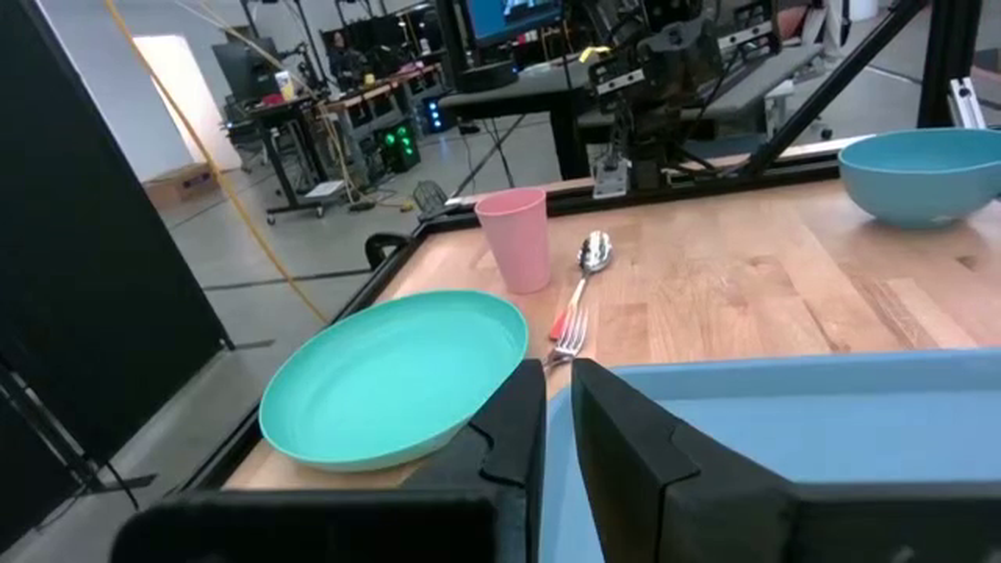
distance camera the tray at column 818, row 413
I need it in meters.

0.346 meters

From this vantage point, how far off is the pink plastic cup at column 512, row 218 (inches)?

21.7 inches

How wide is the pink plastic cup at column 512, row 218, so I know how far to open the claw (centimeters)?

6.8 centimeters

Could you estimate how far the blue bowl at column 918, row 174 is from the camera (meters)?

0.481 meters

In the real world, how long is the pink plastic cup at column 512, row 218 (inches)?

4.9 inches

